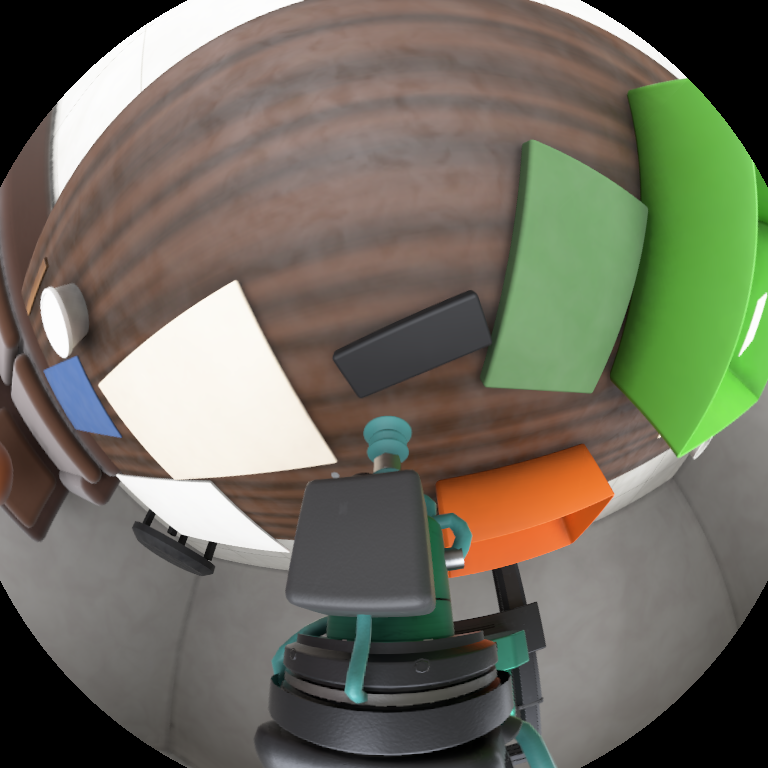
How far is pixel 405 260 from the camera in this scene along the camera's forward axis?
0.182 m

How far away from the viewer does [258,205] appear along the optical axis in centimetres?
15.1

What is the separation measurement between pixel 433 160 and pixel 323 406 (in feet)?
0.794

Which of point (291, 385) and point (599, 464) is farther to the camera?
point (599, 464)

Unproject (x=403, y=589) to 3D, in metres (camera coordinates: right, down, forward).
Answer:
(0.004, 0.039, 0.038)

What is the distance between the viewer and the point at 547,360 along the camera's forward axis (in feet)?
0.684

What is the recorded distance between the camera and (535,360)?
20.9 cm

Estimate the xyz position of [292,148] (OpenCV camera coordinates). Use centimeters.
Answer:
(-6.7, -17.4, 12.7)

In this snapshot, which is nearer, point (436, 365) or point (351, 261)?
point (351, 261)

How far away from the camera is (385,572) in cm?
4.2

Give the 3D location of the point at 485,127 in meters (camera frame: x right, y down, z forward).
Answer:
(0.076, -0.192, 0.116)

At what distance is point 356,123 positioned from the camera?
0.389 ft

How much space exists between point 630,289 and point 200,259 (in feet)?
1.326

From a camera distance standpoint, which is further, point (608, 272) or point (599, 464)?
point (599, 464)

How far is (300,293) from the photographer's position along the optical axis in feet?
0.639

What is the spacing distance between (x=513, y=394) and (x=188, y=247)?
35.0 centimetres

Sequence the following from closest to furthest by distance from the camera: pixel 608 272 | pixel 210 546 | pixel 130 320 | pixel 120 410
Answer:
pixel 608 272
pixel 130 320
pixel 120 410
pixel 210 546

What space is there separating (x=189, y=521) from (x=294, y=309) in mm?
653

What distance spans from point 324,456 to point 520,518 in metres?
0.248

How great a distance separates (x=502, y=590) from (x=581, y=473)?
0.656 meters

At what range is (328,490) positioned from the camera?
0.062 metres

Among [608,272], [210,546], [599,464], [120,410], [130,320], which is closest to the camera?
[608,272]

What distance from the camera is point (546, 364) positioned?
211mm
